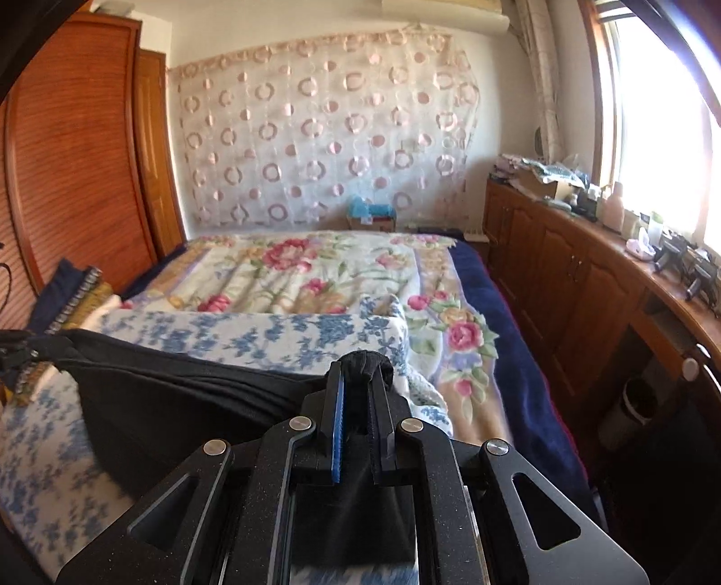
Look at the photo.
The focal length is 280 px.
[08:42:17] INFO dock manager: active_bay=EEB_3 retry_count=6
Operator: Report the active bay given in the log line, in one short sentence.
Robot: The active bay is EEB_3.
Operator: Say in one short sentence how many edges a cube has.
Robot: A cube has twelve edges.
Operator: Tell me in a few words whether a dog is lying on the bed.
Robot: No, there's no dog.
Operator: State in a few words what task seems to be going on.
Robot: Handling dark fabric on a bed
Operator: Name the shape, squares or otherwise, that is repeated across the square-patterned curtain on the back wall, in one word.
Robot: Circles
Operator: What distance separates the rose-patterned blanket seen at x=307, y=270 from the camera? [millimeters] Use a full sentence.
Robot: The z-distance from the camera to the rose-patterned blanket seen at x=307, y=270 is 1067 millimeters.
